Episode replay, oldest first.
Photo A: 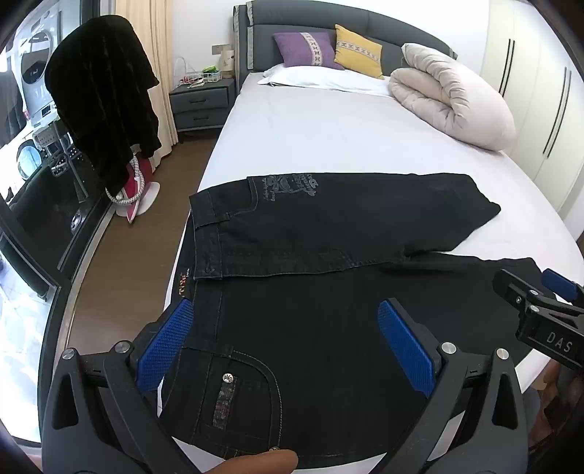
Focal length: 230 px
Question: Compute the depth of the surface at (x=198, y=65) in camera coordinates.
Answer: About 1.28 m.

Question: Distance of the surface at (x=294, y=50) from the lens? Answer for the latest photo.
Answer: About 1.05 m.

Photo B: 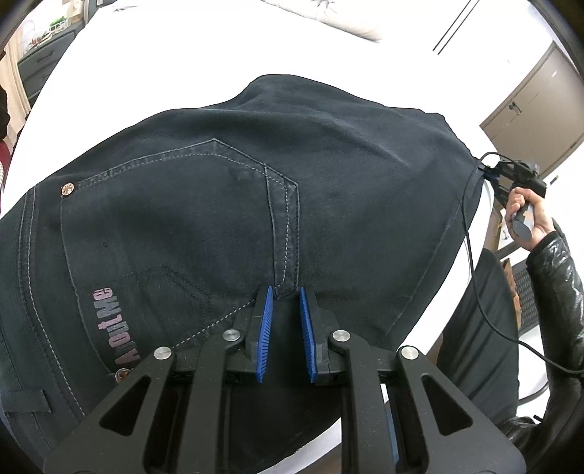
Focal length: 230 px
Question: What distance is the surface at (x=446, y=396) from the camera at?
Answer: About 0.04 m.

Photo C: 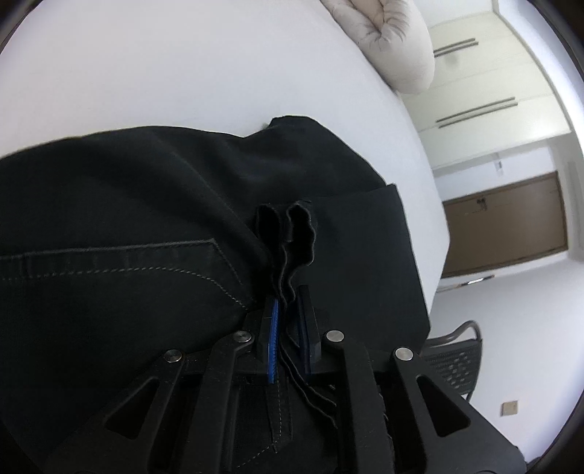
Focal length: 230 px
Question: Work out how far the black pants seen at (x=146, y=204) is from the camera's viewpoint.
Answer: About 0.08 m.

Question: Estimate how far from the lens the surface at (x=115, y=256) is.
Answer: About 0.07 m.

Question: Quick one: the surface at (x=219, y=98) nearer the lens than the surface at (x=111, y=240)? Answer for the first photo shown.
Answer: Nope.

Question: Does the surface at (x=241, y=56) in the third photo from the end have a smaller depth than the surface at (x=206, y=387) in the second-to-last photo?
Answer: Nope.

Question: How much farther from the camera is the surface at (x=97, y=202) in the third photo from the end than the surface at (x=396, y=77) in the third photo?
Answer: 0.22 m.

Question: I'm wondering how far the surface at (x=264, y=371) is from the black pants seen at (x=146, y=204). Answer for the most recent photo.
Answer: About 0.08 m.

